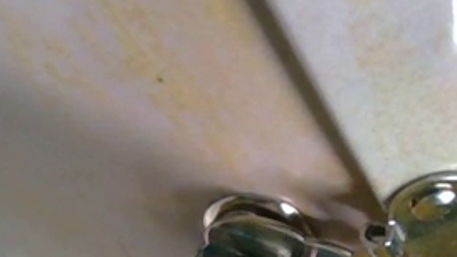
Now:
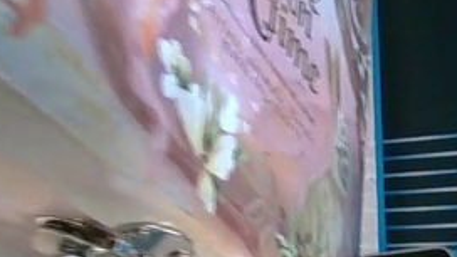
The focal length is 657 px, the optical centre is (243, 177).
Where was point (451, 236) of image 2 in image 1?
out of view
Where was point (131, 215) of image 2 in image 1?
moved
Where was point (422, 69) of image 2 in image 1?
out of view
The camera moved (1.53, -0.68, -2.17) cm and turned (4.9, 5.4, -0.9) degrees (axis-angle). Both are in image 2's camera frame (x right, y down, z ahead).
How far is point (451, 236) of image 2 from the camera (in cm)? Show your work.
Same point in image 1: out of view, so can't triangulate
Depth ≈ 65.9 cm
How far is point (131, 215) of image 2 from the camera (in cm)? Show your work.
Same point in image 1: it moved, so can't triangulate
Depth ≈ 13.2 cm
